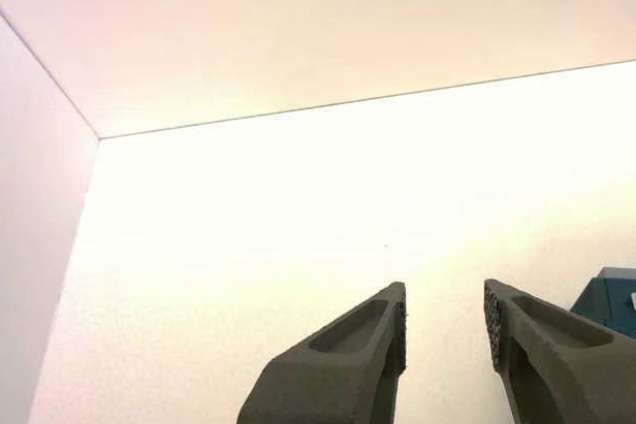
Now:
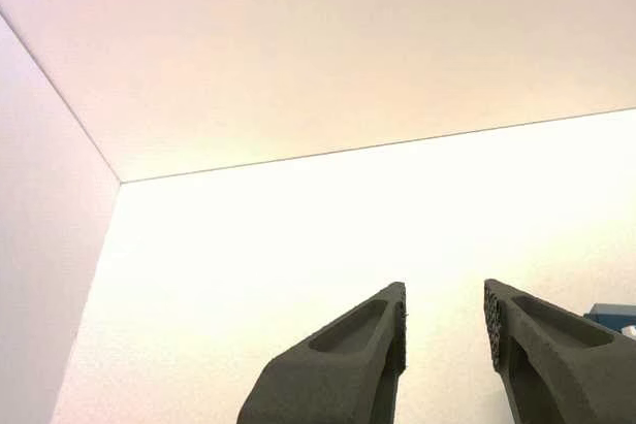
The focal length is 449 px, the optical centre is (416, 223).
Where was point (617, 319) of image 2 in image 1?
[627, 283]
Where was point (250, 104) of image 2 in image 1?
[234, 53]
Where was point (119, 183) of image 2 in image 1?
[97, 139]
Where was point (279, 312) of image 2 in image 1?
[271, 276]
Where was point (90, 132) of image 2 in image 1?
[60, 84]
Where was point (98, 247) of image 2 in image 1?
[78, 209]
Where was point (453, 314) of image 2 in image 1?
[454, 277]
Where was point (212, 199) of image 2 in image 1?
[197, 157]
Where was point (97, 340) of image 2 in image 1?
[82, 307]
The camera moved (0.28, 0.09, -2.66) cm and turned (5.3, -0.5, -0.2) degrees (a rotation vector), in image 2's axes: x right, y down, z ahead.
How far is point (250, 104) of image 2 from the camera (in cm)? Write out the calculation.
Same point in image 1: (234, 53)
Lens distortion: small
Without the rotation = (234, 53) rotated by (-5.3, 0.5, 0.2) degrees = (244, 99)
Shift in x = 244 - 250 = -6 px, too small to triangulate
Depth ≈ 54.2 cm
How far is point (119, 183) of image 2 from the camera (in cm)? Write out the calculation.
Same point in image 1: (97, 139)
Lens distortion: small
Without the rotation = (97, 139) rotated by (-5.3, 0.5, 0.2) degrees = (107, 181)
Shift in x = 107 - 119 = -12 px
Pixels from centre = 107 - 416 = -309 px
Depth = (focal length * move right - pixels from centre * move ahead) / shift = (449 * 0.28 - (-309) * (-2.66)) / (-12) = (125.72 - 821.94) / (-12) = -696.22 / (-12) = 58.0 cm
